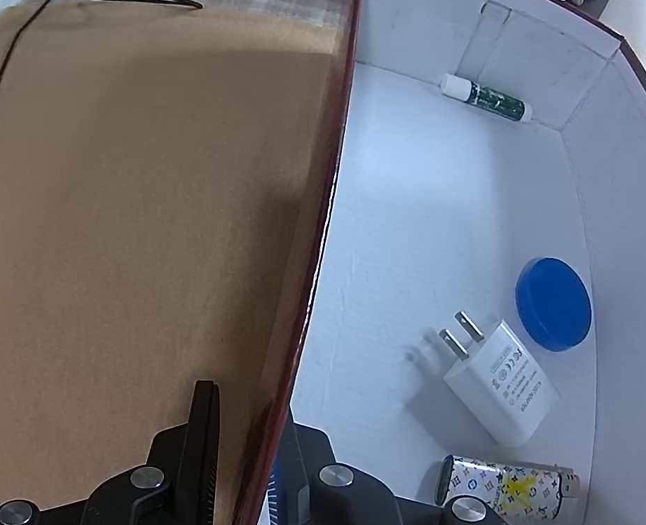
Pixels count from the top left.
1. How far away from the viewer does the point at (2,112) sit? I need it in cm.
21.8
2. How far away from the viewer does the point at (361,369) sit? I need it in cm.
18.7
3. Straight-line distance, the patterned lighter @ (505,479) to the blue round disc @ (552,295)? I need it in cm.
9.9
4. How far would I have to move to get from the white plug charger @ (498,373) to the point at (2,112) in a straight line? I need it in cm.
32.9
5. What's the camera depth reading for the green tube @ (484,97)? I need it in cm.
27.7
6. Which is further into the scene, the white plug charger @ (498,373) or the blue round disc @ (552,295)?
blue round disc
